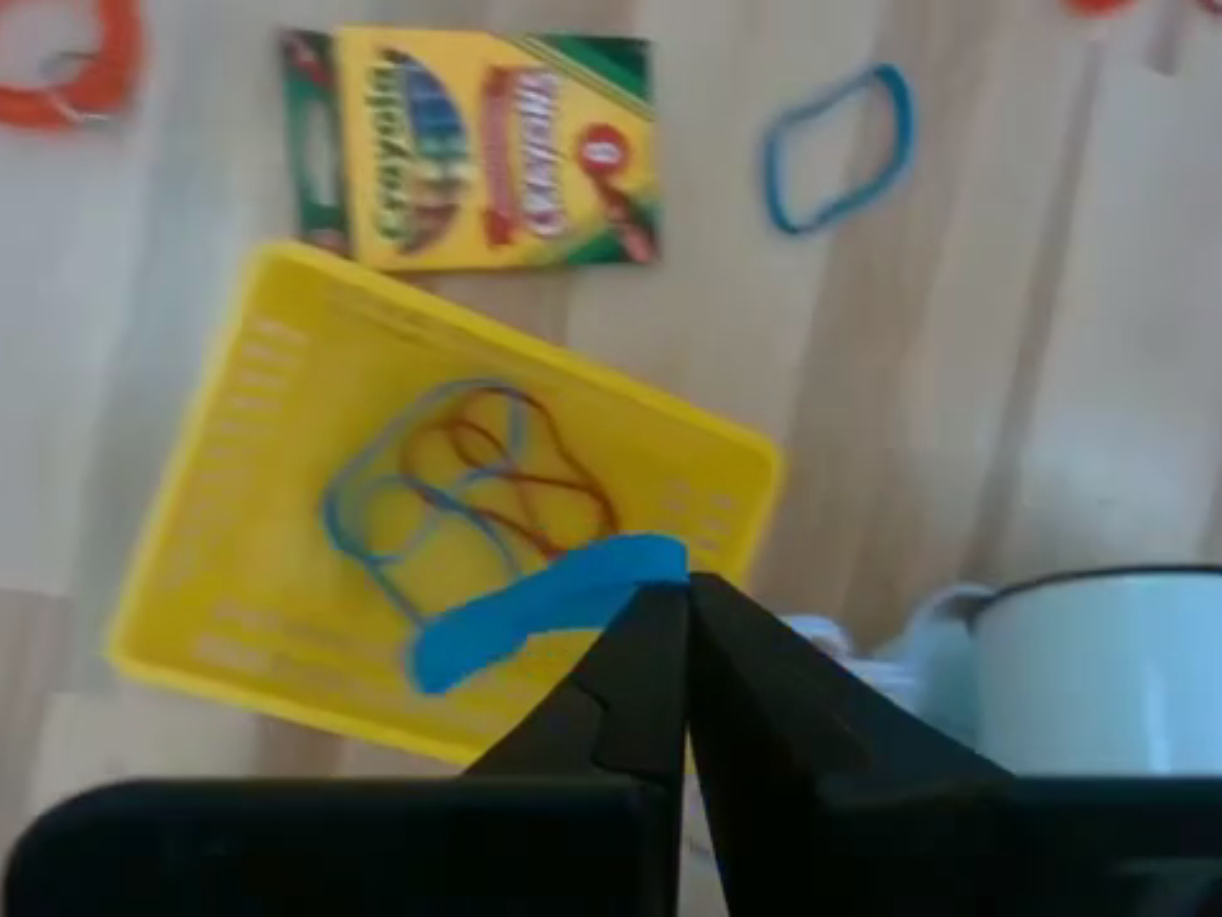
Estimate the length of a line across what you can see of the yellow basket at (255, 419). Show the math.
Actual size ~ 11.5 cm
Opposite edges: (369, 741), (531, 336)
Size in pixels = sqrt((531 - 369)**2 + (741 - 336)**2) = 436 px
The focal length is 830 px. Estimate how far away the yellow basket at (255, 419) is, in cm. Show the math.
Depth = focal length * actual size / size in pixels = 830 * 11.5 / 436 = 21.9 cm
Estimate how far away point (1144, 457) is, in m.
0.349
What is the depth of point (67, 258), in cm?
23.4
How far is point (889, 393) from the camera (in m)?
0.312
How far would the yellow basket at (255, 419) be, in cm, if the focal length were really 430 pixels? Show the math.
Depth = focal length * actual size / size in pixels = 430 * 11.5 / 436 = 11.3 cm
